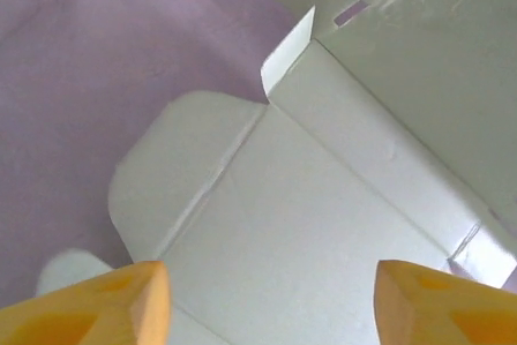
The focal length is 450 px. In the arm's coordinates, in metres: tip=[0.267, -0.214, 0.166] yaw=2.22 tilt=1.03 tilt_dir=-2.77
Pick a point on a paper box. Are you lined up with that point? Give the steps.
Paper box: pixel (367, 182)
Spot straight below the gripper: (139, 334)
Error right in the image ~ 0.100 m
Error up in the image ~ 0.071 m
Image right, in the arm's axes = (cos(yaw), sin(yaw)) = (cos(2.22), sin(2.22)) = (-0.605, 0.797)
Image up, in the arm's axes = (-sin(yaw), cos(yaw)) = (-0.797, -0.605)
Move = error right * image right + error up * image up = 0.100 * (-0.605, 0.797) + 0.071 * (-0.797, -0.605) = (-0.117, 0.037) m
Target = tip + move = (0.267, -0.214) + (-0.117, 0.037) = (0.150, -0.177) m
Length of the move = sqrt((-0.117)**2 + 0.037**2) = 0.123 m
Lined up (within 0.02 m)? 0.123 >= 0.02, so no
